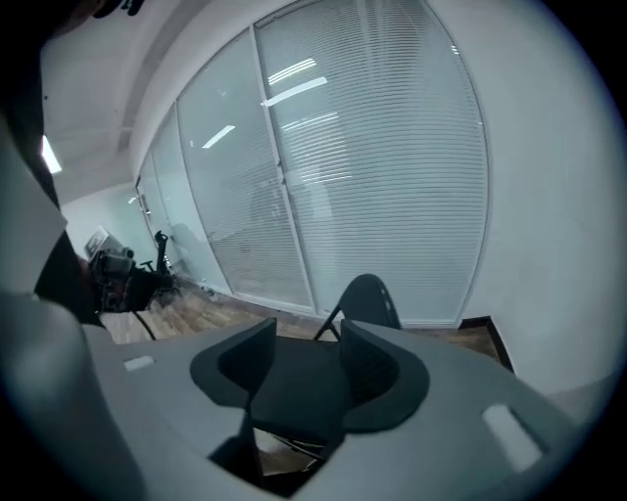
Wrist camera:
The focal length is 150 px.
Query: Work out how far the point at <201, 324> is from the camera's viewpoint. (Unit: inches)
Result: 51.6 inches.
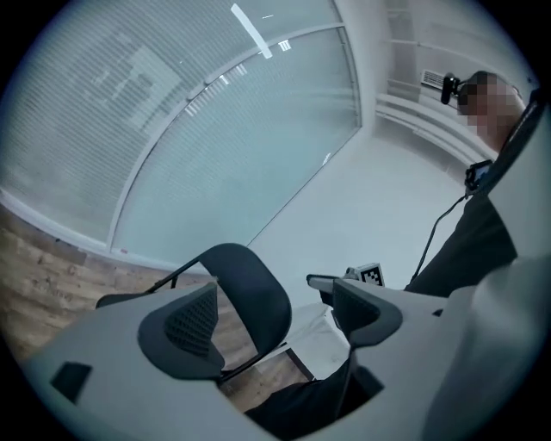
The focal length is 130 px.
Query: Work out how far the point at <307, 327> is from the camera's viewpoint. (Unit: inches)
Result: 34.1 inches.
